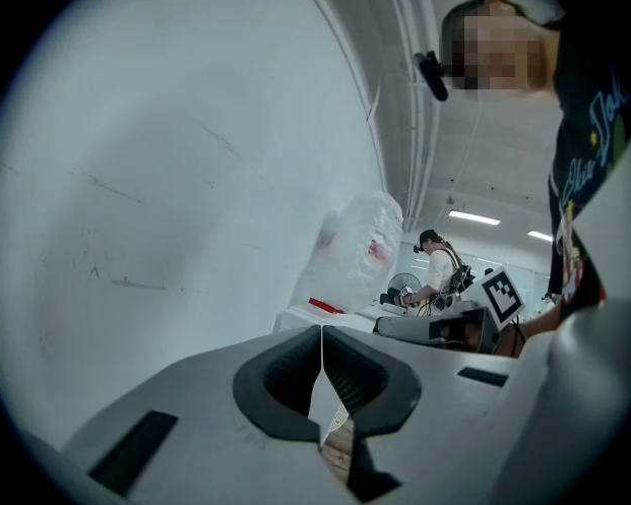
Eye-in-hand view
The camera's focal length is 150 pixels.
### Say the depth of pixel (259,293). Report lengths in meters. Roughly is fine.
Approximately 0.41 meters.

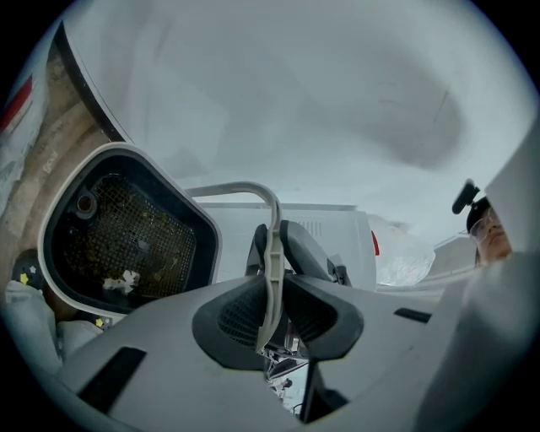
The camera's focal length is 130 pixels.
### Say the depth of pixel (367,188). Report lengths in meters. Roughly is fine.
Approximately 0.33 meters.

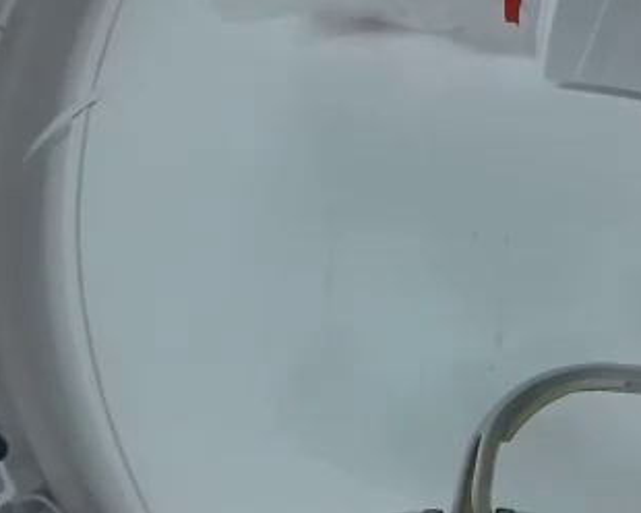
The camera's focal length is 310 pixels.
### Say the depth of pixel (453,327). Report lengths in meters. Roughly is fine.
Approximately 0.46 meters.

